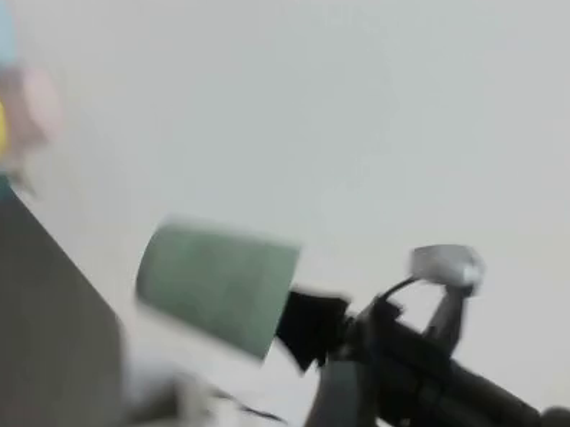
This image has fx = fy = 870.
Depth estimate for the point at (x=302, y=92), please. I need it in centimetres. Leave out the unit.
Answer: 85.2
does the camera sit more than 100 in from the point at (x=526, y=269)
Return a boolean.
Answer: false
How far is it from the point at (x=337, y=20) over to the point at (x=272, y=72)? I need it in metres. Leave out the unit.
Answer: 0.083
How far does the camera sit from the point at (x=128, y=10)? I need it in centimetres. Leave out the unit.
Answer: 76.3
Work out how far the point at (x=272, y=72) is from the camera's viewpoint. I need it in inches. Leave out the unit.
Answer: 32.7
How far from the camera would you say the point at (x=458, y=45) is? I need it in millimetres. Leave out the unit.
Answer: 818
